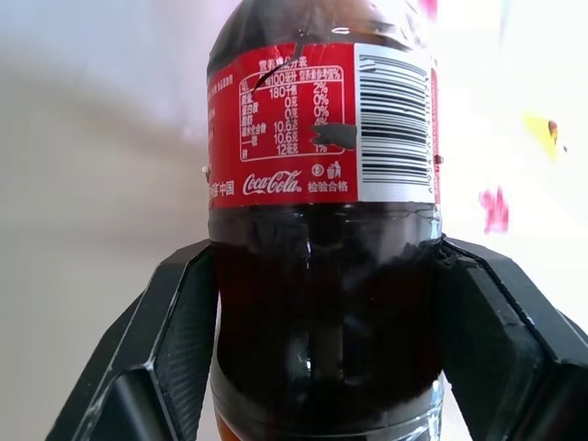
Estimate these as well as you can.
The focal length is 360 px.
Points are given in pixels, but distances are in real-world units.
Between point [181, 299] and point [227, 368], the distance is 23 millimetres.
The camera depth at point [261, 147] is 72 millimetres.
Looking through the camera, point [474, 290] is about 67 millimetres away.
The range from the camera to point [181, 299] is 68 millimetres.
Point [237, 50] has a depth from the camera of 78 millimetres.
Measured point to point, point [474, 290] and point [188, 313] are 55 millimetres apart.
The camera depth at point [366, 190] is 70 millimetres.
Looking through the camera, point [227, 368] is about 81 millimetres away.
